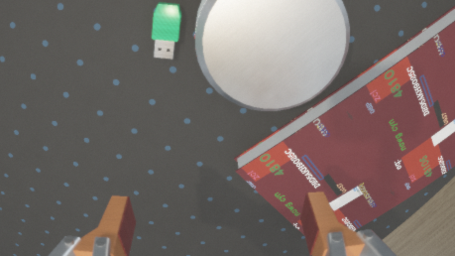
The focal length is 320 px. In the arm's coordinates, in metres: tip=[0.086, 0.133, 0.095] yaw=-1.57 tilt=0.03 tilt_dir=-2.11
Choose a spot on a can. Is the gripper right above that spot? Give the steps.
Can: pixel (271, 35)
Where the gripper would land: (213, 119)
Gap right in the picture ≈ 0.030 m
Gap up in the picture ≈ 0.071 m
Picture right, in the arm's axes = (cos(yaw), sin(yaw)) = (cos(-1.57), sin(-1.57)) = (0.001, -1.000)
Picture up, in the arm's axes = (-sin(yaw), cos(yaw)) = (1.000, 0.001)
Move = gap right * picture right + gap up * picture up = 0.030 * (0.001, -1.000) + 0.071 * (1.000, 0.001) = (0.071, -0.030) m
Goal = tip + move = (0.086, 0.133) + (0.071, -0.030) = (0.157, 0.103) m
Distance to move = sqrt(0.071^2 + (-0.030)^2) = 0.077 m
Lined up (within 0.02 m)? 0.077 >= 0.02, so no
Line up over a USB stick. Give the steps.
USB stick: pixel (166, 29)
Where the gripper would land: (213, 119)
Gap right in the picture ≈ -0.026 m
Gap up in the picture ≈ 0.068 m
Picture right, in the arm's axes = (cos(yaw), sin(yaw)) = (cos(-1.57), sin(-1.57)) = (0.001, -1.000)
Picture up, in the arm's axes = (-sin(yaw), cos(yaw)) = (1.000, 0.001)
Move = gap right * picture right + gap up * picture up = -0.026 * (0.001, -1.000) + 0.068 * (1.000, 0.001) = (0.068, 0.026) m
Goal = tip + move = (0.086, 0.133) + (0.068, 0.026) = (0.154, 0.159) m
Distance to move = sqrt(0.068^2 + 0.026^2) = 0.073 m
Lined up before the move (within 0.02 m)? 0.073 >= 0.02, so no
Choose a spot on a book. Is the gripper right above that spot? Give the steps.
Book: pixel (380, 130)
Where the gripper would land: (213, 119)
Gap right in the picture ≈ 0.123 m
Gap up in the picture ≈ -0.004 m
Picture right, in the arm's axes = (cos(yaw), sin(yaw)) = (cos(-1.57), sin(-1.57)) = (0.001, -1.000)
Picture up, in the arm's axes = (-sin(yaw), cos(yaw)) = (1.000, 0.001)
Move = gap right * picture right + gap up * picture up = 0.123 * (0.001, -1.000) + (-0.004) * (1.000, 0.001) = (-0.004, -0.123) m
Goal = tip + move = (0.086, 0.133) + (-0.004, -0.123) = (0.082, 0.010) m
Distance to move = sqrt((-0.004)^2 + (-0.123)^2) = 0.123 m
Lined up (within 0.02 m)? 0.123 >= 0.02, so no
